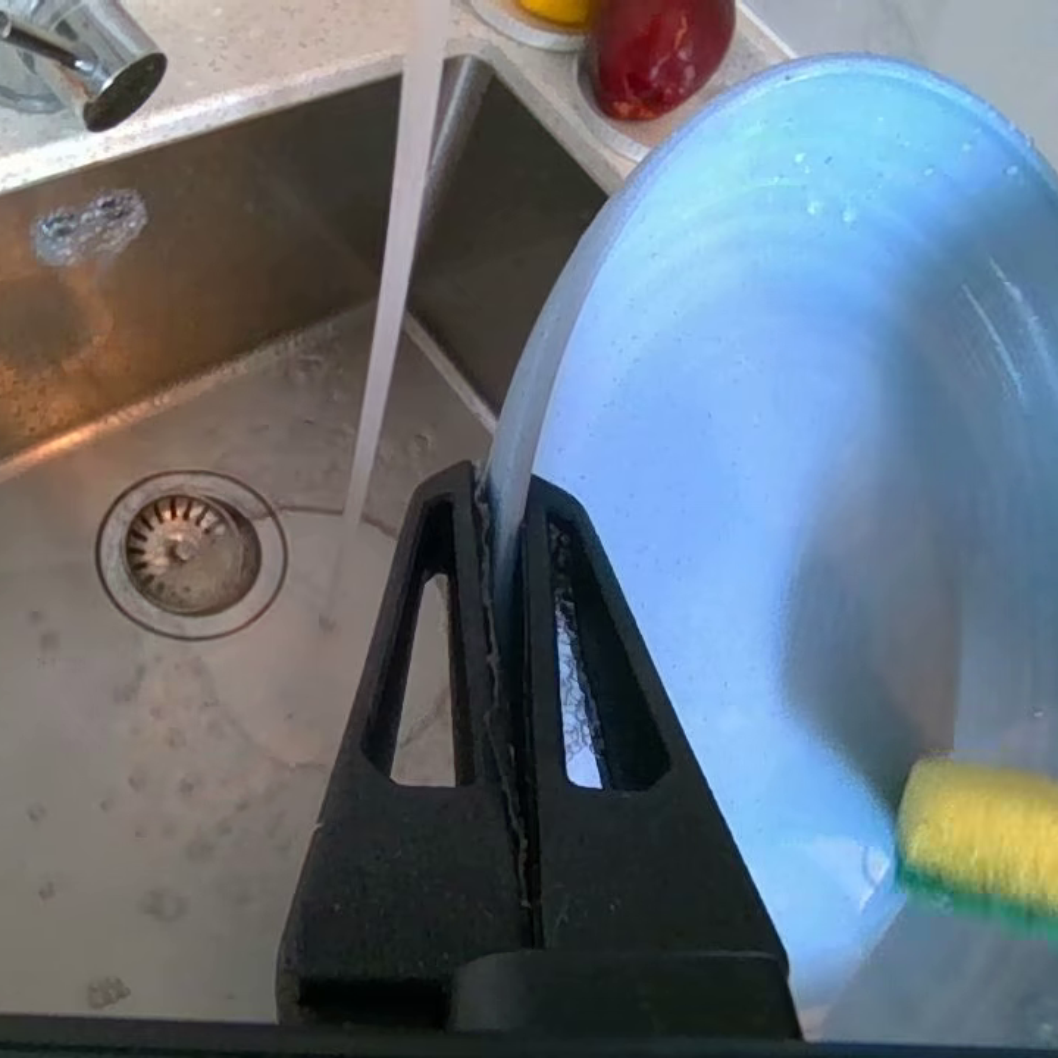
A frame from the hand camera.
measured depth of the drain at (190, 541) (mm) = 567
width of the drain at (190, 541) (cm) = 10.9
